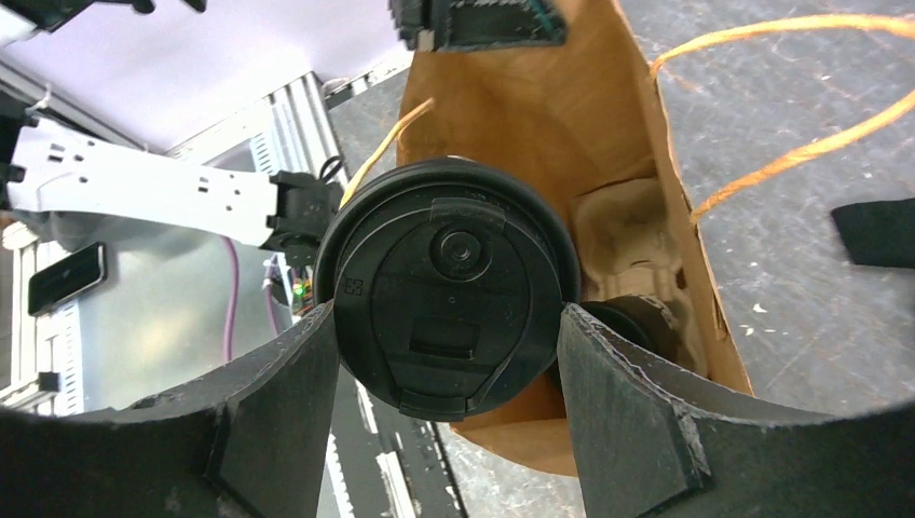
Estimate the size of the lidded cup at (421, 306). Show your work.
Physical span ≈ 7.9 cm
Edges: (349, 370), (543, 201)
Apparent span = √((543 - 349)² + (370 - 201)²) = 257 px
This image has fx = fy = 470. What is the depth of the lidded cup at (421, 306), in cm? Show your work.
Depth = focal length × physical span / apparent span = 470 × 7.9 / 257 = 14.4 cm
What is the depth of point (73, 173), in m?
0.370
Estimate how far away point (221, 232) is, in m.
0.452
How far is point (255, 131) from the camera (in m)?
0.719
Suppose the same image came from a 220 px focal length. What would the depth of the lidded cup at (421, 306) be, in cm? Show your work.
Depth = focal length × physical span / apparent span = 220 × 7.9 / 257 = 6.8 cm
